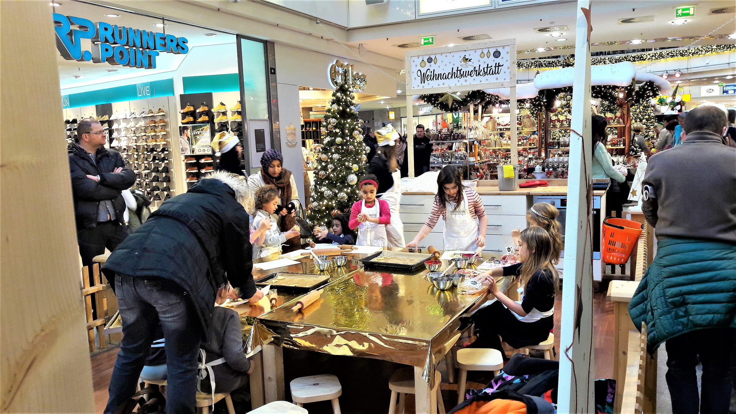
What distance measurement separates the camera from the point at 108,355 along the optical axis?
4.00 m

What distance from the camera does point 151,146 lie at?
948 centimetres

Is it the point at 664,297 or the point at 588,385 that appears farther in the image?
the point at 664,297

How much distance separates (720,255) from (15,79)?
7.94 ft

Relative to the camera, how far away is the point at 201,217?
2271 mm

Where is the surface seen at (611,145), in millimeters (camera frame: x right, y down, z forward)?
(6314, -1595, 12961)

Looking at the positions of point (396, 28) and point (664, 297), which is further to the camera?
point (396, 28)

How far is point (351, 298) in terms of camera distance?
2.75 m

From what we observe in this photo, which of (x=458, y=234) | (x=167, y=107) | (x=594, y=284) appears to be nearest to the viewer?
(x=458, y=234)

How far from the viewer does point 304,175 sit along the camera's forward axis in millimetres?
9172

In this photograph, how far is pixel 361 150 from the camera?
7.84 meters

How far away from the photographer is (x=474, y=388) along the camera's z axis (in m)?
3.27

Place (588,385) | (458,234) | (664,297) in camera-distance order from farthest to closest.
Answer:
(458,234) > (664,297) > (588,385)

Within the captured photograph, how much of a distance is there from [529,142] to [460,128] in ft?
16.6

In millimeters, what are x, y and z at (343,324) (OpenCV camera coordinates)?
(-116, 549, 2344)

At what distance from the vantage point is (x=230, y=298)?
9.12ft

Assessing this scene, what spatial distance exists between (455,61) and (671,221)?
200 inches

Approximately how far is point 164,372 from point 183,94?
7459 millimetres

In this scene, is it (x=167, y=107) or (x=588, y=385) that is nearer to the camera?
(x=588, y=385)

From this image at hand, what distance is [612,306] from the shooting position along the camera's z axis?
4742 millimetres

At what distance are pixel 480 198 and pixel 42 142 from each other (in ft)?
14.2

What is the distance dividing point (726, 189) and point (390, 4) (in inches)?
296

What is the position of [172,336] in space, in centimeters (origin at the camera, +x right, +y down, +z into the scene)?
(-85, 57, 219)
